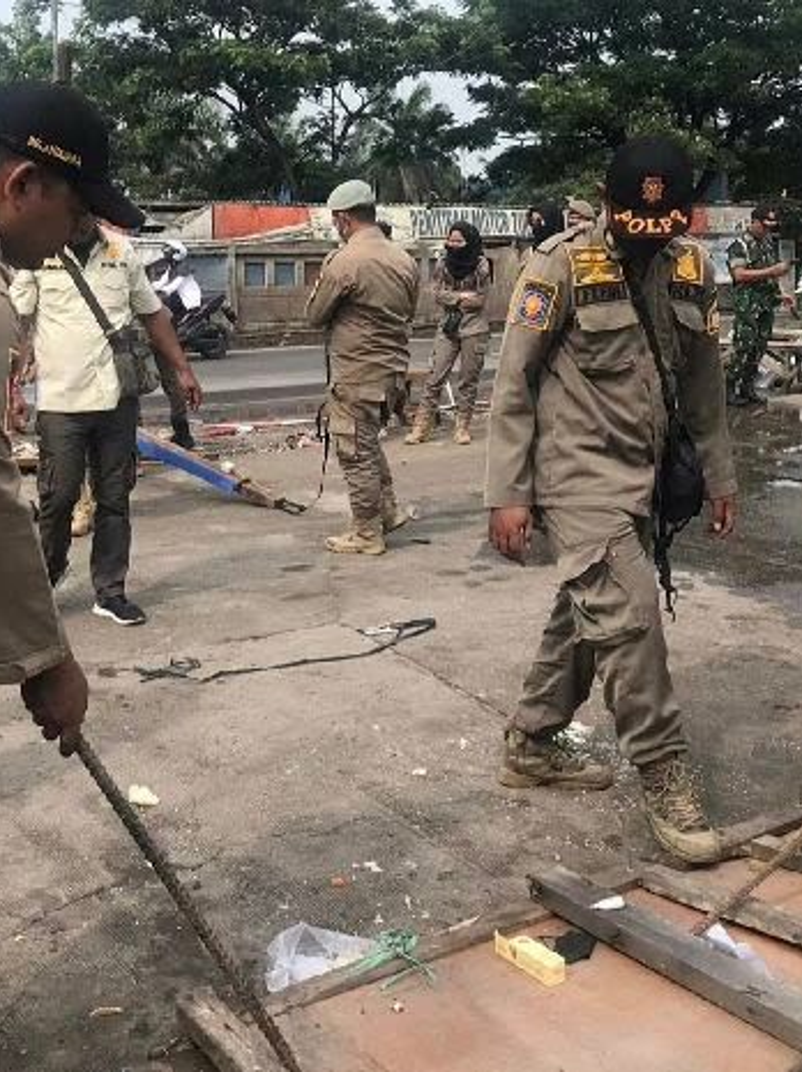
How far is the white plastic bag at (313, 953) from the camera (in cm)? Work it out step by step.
Opposite edges: (264, 983), (374, 941)
Real span ≈ 28.5 cm
Apparent span = √((374 - 264)² + (983 - 941)²) = 118 px
Focal length ≈ 1240 px
Depth = focal length · real span / apparent span = 1240 · 28.5 / 118 = 299.5 cm
